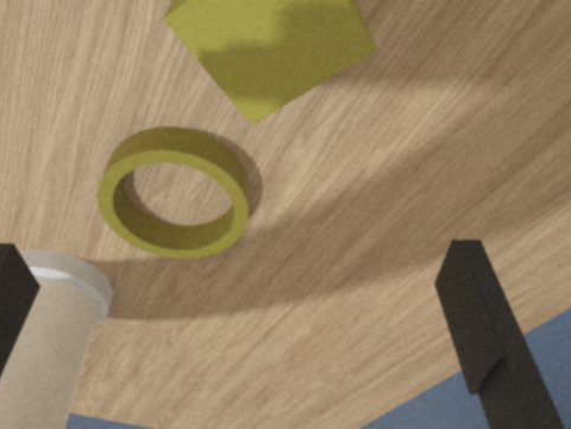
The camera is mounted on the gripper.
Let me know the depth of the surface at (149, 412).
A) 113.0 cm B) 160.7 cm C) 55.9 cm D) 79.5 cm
C
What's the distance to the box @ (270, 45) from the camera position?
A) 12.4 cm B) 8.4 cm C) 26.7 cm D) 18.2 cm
D
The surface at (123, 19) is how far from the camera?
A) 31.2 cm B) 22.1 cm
B
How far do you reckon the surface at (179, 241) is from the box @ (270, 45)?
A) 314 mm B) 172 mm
B
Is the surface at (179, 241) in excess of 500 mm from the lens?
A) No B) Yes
A
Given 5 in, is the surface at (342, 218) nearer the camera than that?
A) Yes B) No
B
